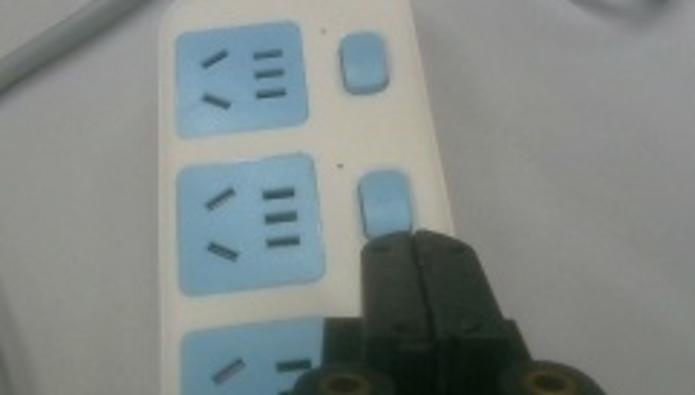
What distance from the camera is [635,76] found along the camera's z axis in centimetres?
19.9

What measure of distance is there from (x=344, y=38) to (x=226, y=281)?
0.073 meters

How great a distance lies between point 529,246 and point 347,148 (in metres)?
0.060

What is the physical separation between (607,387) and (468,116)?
0.088 m

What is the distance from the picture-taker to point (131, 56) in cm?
20.8

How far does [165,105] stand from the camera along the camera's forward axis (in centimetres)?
16.5

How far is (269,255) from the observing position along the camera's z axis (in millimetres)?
145

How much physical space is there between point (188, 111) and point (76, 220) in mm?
52

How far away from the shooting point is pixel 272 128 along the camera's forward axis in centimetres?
16.0

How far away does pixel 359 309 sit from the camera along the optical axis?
5.48 inches

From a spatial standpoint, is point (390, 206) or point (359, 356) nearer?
point (359, 356)

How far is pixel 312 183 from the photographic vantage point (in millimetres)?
153

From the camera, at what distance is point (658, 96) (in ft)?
0.642

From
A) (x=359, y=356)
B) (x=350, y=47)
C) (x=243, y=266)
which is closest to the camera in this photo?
(x=359, y=356)

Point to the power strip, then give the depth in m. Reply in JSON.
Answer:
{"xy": [243, 139], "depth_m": 0.159}

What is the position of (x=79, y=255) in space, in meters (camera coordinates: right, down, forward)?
(-0.077, 0.017, 0.179)

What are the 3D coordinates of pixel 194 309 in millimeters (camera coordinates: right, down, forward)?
(-35, 26, 141)

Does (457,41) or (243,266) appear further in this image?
(457,41)
